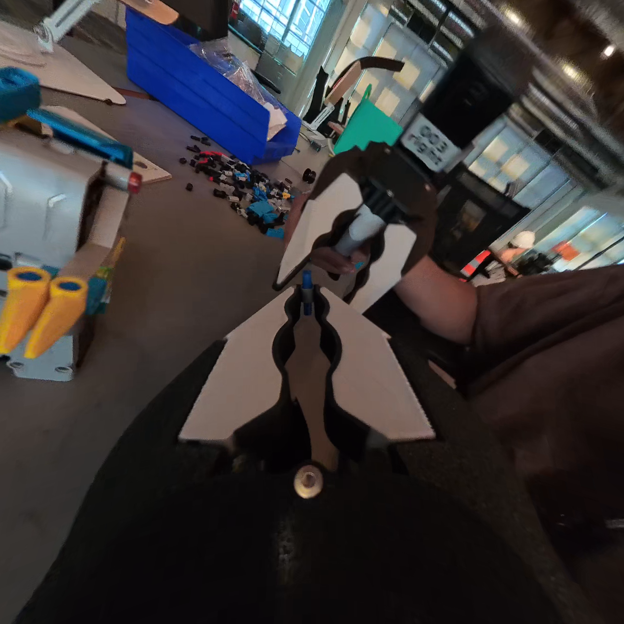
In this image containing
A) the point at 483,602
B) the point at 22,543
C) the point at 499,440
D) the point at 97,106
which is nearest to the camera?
the point at 483,602

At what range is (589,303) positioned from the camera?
1.041 ft

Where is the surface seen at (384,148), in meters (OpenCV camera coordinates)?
(0.057, -0.129, 0.206)

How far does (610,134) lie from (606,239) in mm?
1942

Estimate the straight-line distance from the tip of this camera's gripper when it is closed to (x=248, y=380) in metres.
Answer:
0.08

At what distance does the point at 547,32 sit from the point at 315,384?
224.41 inches

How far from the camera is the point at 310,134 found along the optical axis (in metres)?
1.35

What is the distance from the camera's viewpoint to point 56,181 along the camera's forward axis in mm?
81

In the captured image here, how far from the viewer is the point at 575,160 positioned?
4960mm

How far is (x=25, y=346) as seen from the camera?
11.7cm

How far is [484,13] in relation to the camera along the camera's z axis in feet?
11.49

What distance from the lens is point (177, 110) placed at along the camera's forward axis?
49.0cm

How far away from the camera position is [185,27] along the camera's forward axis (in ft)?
3.74

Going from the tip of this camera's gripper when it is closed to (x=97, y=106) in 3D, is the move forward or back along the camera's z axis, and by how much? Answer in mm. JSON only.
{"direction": "forward", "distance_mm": 202}

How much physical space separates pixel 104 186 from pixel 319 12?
23.876ft

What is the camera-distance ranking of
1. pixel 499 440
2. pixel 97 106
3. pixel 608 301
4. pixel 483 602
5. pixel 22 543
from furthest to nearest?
pixel 97 106 → pixel 608 301 → pixel 499 440 → pixel 22 543 → pixel 483 602

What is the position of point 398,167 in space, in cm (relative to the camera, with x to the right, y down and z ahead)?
(6.8, -11.4, 20.6)

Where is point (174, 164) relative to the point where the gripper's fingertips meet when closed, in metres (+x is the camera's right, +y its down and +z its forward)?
(-0.190, -0.190, 0.209)

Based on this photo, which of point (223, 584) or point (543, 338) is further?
point (543, 338)

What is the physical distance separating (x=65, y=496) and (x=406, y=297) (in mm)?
405

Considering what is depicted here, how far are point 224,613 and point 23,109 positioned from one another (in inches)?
5.75

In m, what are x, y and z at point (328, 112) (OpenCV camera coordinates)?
(0.095, -1.151, 1.512)

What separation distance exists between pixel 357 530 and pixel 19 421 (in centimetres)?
16.1

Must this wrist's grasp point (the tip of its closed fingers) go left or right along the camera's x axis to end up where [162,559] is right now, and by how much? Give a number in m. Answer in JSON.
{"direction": "left", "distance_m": 0.024}

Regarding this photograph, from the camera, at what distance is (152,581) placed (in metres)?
0.04

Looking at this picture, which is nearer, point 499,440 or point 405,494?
point 405,494

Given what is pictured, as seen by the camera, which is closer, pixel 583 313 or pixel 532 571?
pixel 532 571
